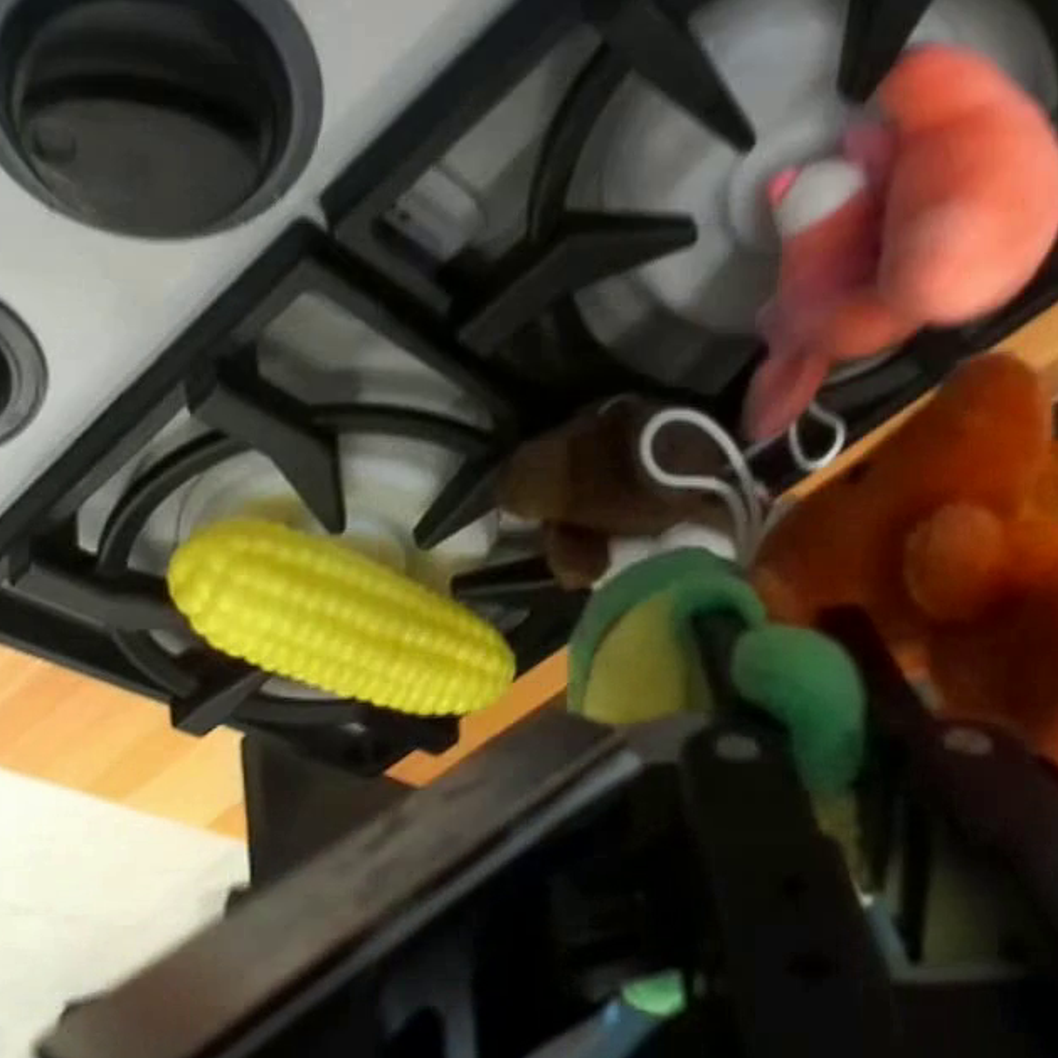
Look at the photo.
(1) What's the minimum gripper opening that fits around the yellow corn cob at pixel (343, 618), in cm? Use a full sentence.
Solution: A grasp on the yellow corn cob at pixel (343, 618) requires a jaw opening of about 3.4 cm.
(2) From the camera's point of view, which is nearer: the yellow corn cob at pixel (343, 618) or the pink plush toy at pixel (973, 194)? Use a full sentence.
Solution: In the depth comparison of the yellow corn cob at pixel (343, 618) and the pink plush toy at pixel (973, 194), the closer one is the pink plush toy.
